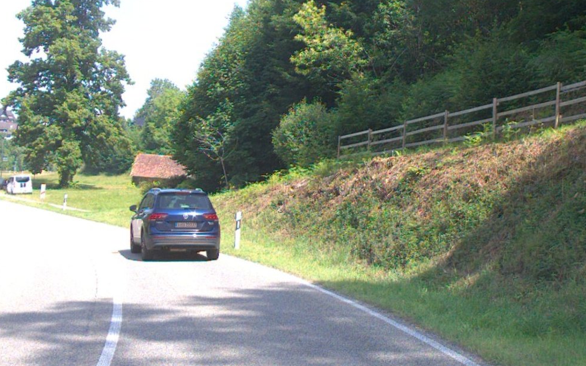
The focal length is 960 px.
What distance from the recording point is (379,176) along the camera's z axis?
2682 cm

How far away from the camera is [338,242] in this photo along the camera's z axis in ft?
86.1

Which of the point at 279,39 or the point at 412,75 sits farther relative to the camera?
the point at 279,39

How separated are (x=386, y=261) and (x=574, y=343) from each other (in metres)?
12.7

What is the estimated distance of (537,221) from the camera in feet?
52.3

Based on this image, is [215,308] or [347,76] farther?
[347,76]

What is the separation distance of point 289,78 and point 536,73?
1880cm

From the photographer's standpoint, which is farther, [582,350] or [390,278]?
[390,278]

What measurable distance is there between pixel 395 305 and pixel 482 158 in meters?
10.1

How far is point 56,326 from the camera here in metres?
11.5

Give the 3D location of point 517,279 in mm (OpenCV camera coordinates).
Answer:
(3412, 1404, 14524)

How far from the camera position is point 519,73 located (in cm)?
3043

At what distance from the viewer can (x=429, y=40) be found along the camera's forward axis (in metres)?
43.6

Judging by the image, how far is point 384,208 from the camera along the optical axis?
80.9 ft

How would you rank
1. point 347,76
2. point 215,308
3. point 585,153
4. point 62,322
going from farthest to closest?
point 347,76 → point 585,153 → point 215,308 → point 62,322

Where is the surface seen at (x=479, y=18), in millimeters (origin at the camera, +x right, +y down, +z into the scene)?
(7472, -6268, 38378)

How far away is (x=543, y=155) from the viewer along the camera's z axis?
60.5 feet

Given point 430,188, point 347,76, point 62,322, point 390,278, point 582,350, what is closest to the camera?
point 582,350

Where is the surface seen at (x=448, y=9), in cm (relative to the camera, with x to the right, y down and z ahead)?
(631, -667, 3884)

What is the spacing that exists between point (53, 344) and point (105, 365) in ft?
5.07

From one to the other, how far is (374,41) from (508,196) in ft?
93.2

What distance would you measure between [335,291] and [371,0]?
33.2 m

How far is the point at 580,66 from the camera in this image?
26594 millimetres
